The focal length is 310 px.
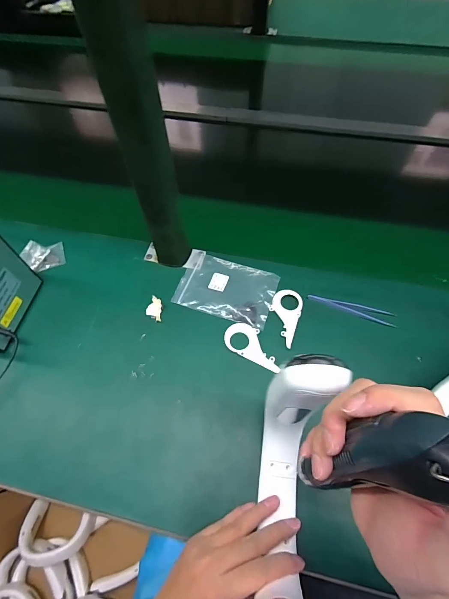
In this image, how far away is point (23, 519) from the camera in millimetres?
920

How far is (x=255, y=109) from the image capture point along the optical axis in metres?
1.194

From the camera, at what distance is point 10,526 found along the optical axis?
88.8cm

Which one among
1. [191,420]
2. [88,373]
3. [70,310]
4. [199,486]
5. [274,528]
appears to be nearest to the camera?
[274,528]

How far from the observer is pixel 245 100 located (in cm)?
115.0

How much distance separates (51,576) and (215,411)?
2.918 feet

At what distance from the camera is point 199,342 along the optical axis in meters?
0.451

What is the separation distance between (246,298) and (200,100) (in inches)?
42.12

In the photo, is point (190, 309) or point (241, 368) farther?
point (190, 309)

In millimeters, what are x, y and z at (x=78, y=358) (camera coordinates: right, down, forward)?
(-210, 85, 450)

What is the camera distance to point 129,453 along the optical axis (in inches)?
15.08

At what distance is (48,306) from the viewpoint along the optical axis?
49.5 cm

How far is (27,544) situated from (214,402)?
850mm

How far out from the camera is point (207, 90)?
3.880 feet

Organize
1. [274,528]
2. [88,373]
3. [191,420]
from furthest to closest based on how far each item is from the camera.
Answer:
[88,373] → [191,420] → [274,528]

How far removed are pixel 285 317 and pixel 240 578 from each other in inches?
11.86

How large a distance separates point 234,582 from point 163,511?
0.103m

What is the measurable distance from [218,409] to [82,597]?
88.9cm

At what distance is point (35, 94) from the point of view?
2.037 m

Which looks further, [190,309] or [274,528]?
[190,309]

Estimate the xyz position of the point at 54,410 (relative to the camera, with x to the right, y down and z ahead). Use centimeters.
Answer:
(-22.7, 14.8, 41.7)

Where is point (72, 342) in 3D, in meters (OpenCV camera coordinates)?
(-0.224, 0.064, 0.463)

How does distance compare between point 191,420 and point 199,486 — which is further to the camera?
point 191,420
